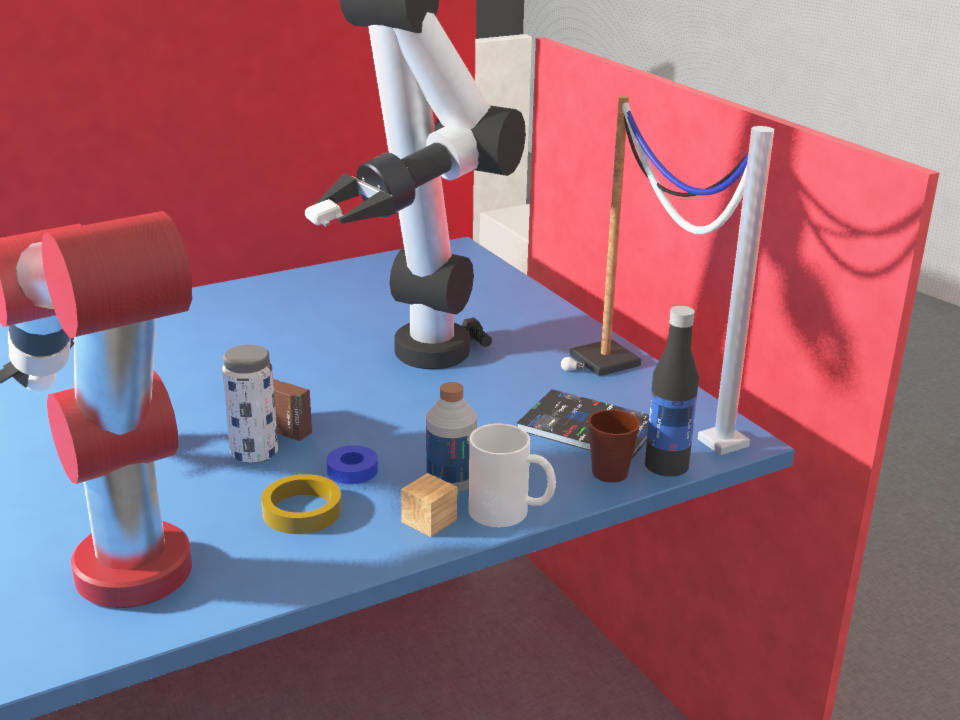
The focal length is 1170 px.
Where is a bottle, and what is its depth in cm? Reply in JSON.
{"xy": [450, 436], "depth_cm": 148.5}
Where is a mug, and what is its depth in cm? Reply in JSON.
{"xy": [503, 475], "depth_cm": 142.1}
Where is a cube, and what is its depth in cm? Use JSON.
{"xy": [429, 504], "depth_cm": 141.4}
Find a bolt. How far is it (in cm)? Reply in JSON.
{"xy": [477, 331], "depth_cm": 190.8}
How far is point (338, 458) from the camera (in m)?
1.558
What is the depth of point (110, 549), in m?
1.298
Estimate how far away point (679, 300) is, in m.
2.056
